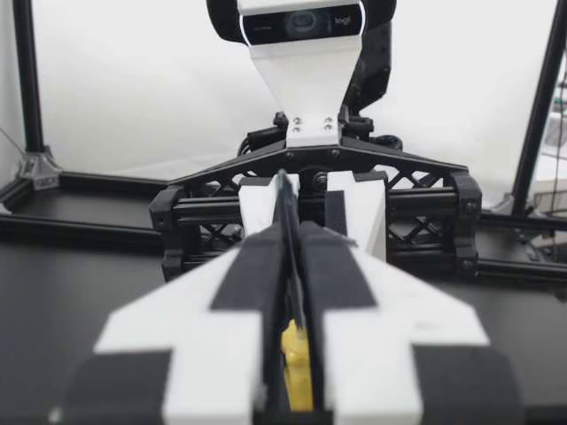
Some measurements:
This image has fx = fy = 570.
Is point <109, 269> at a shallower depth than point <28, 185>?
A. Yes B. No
A. Yes
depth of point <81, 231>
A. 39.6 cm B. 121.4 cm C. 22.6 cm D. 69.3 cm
D. 69.3 cm
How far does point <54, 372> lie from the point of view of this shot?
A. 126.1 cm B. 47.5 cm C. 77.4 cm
B. 47.5 cm
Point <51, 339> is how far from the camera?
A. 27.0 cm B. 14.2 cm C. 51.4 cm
C. 51.4 cm
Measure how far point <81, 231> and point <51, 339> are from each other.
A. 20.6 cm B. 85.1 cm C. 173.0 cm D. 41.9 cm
A. 20.6 cm
